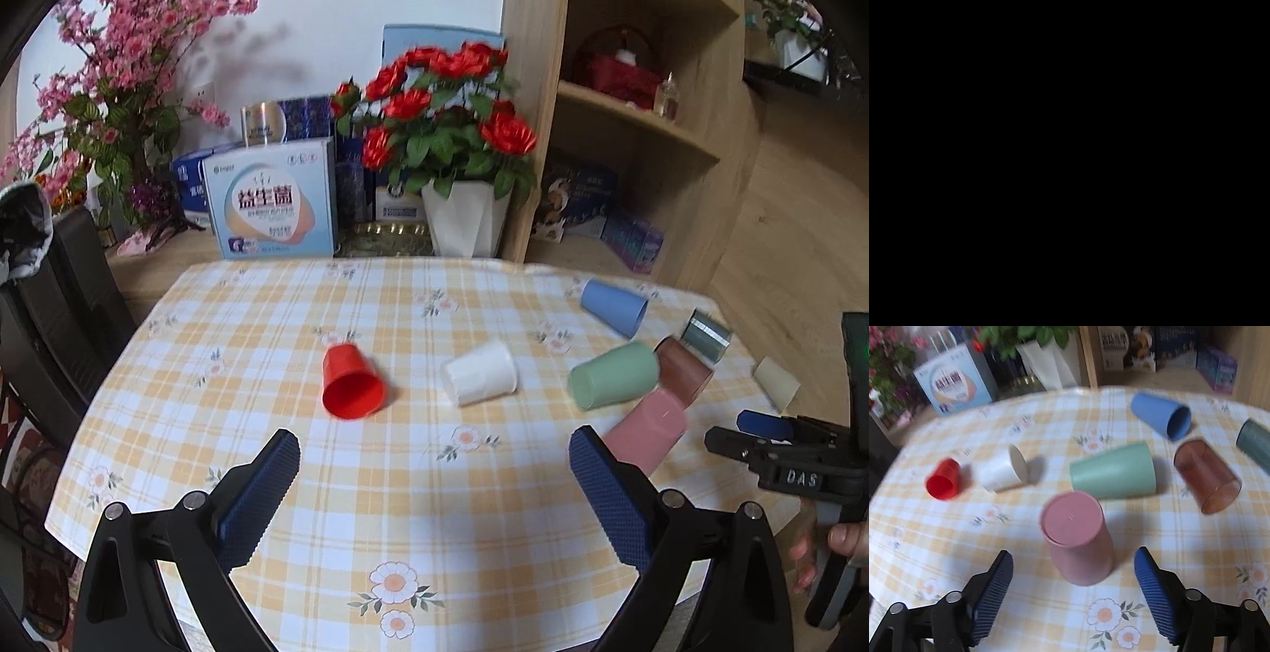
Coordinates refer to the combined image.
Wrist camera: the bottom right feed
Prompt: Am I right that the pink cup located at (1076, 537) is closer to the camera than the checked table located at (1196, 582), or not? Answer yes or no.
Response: Yes.

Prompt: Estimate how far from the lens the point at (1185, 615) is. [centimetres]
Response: Somewhere near 6.0 cm.

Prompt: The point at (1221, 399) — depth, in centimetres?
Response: It's about 40.7 cm away.

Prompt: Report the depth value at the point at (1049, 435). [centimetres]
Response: That's 41.9 cm.

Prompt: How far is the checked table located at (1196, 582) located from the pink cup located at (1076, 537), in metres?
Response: About 0.166 m apart.

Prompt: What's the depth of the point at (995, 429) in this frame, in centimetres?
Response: Depth: 48.3 cm.

